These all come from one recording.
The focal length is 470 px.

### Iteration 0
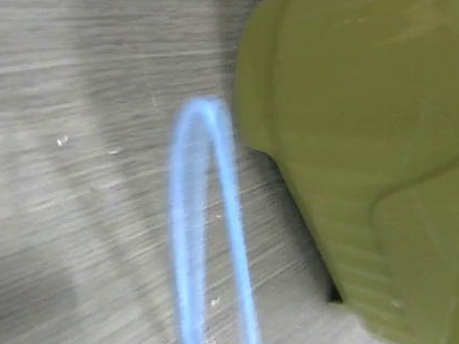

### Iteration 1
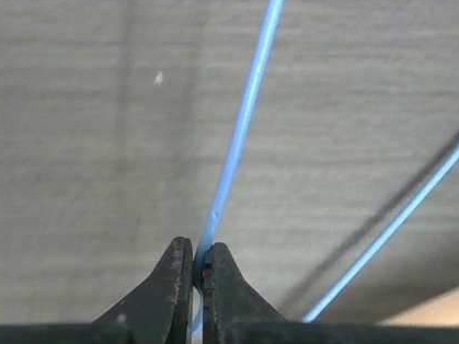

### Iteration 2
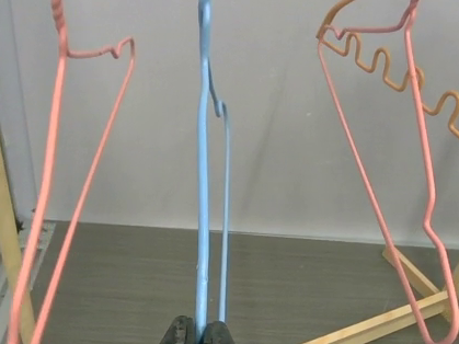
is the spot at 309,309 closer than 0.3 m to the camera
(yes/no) No.
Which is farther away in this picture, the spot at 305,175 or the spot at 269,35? spot at 305,175
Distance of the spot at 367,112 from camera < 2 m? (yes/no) Yes.
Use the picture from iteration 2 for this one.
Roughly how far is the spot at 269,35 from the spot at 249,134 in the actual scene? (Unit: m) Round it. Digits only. 0.15
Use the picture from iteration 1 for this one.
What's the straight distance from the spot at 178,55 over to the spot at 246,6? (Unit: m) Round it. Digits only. 0.03
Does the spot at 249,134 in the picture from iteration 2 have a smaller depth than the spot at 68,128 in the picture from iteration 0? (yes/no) No.
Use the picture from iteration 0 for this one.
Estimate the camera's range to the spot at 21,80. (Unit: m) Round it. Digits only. 0.13
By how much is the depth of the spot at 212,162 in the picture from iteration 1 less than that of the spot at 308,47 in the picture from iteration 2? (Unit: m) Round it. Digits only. 0.45
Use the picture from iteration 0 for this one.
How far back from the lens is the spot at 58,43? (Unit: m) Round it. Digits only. 0.14
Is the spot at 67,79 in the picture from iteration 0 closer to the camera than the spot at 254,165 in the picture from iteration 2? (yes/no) Yes.
